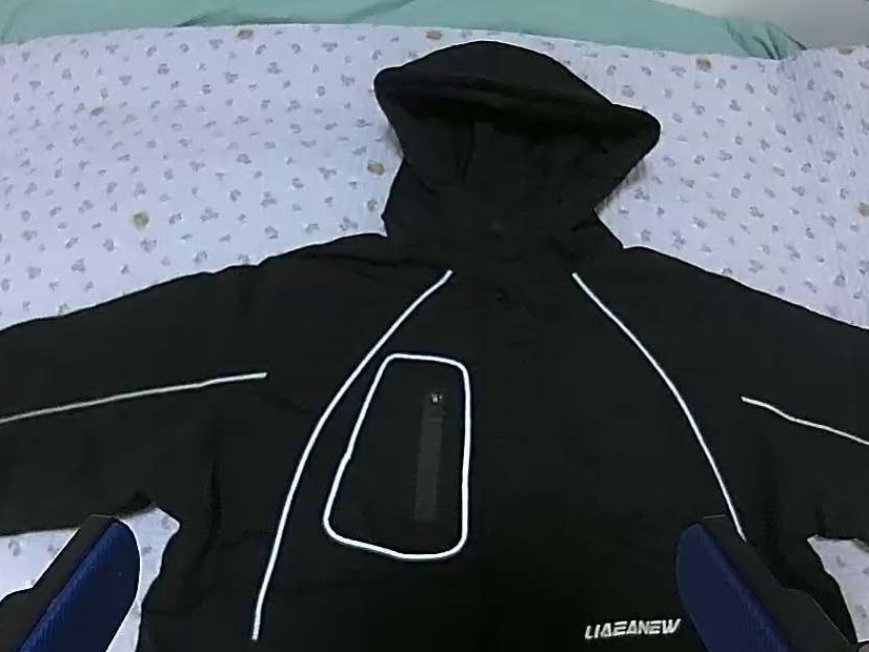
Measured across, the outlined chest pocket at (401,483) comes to 0.10 meters.
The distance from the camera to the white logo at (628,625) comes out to 0.42 meters.
